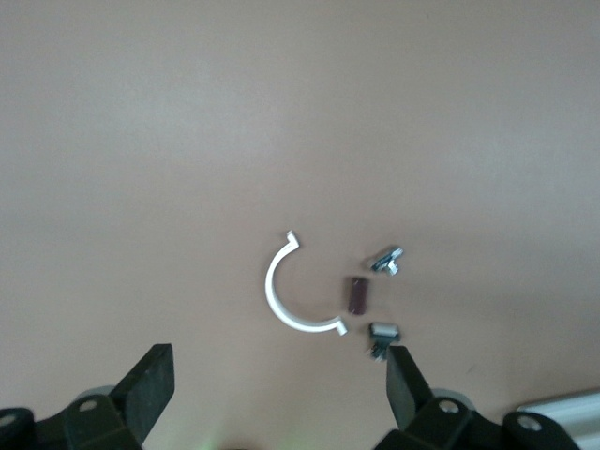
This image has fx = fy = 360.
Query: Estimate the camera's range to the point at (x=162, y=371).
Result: Seen from the camera, the point at (x=162, y=371) lies at a depth of 5.5 inches.
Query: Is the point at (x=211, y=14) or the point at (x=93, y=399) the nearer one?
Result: Of the point at (x=211, y=14) and the point at (x=93, y=399), the shallower in depth is the point at (x=93, y=399).
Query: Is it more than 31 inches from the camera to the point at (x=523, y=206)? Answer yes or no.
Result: no
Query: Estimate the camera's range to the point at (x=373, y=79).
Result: Measured from the camera, the point at (x=373, y=79) is 22.6 inches away.
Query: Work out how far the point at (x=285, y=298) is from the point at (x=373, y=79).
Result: The Euclidean distance from the point at (x=285, y=298) to the point at (x=373, y=79) measures 15.5 inches.
